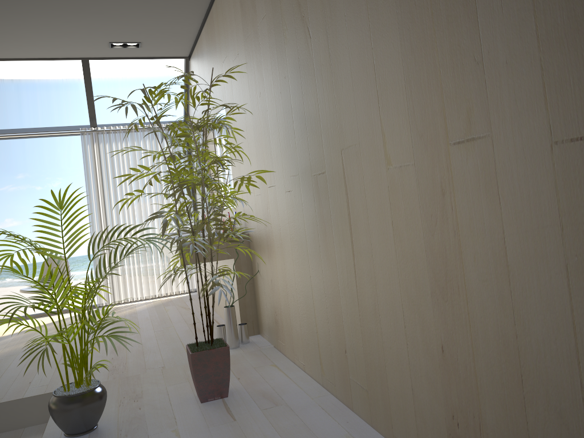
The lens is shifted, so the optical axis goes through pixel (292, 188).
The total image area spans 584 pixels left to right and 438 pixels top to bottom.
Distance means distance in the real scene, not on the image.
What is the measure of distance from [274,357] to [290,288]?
54 cm

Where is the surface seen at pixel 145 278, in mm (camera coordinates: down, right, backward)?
(1061, -1737, -5996)

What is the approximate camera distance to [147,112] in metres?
16.0

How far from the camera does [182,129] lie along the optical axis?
2393 millimetres

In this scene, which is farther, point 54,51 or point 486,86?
point 54,51

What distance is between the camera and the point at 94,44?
5.02m

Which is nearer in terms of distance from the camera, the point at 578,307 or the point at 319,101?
the point at 578,307

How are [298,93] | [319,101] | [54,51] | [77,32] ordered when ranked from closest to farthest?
1. [319,101]
2. [298,93]
3. [77,32]
4. [54,51]

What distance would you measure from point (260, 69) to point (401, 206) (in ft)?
5.67

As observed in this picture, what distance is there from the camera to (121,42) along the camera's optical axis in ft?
16.6

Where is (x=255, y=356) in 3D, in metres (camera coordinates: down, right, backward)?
(1.09, -0.24, -3.30)

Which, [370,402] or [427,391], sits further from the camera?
[370,402]

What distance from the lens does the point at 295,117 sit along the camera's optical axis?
8.68ft

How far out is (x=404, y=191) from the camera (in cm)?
170

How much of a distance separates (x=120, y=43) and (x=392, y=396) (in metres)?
4.50

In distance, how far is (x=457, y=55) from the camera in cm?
138

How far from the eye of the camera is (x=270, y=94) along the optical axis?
301 centimetres

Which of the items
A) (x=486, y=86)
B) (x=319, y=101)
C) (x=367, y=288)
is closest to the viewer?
(x=486, y=86)

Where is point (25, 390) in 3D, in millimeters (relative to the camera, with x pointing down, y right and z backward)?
(1244, -1640, -3105)

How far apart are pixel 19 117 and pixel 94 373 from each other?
13.9 meters

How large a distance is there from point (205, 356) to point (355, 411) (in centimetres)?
80

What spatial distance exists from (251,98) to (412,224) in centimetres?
202

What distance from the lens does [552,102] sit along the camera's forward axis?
3.60 feet
